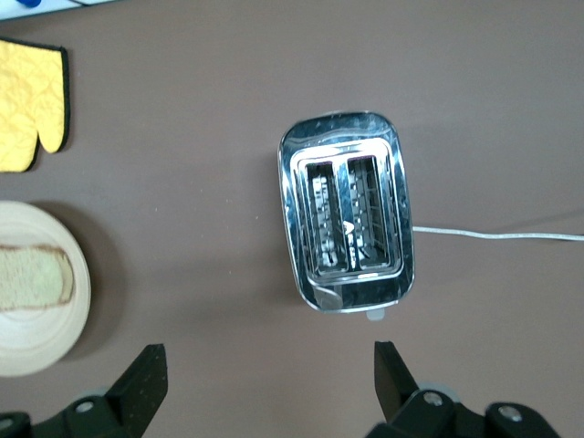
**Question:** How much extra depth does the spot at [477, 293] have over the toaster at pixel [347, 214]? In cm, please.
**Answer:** Approximately 17.7 centimetres.

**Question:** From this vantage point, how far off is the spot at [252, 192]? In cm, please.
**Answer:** Roughly 62.1 centimetres.

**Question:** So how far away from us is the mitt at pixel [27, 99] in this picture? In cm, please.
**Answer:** About 61.3 centimetres.

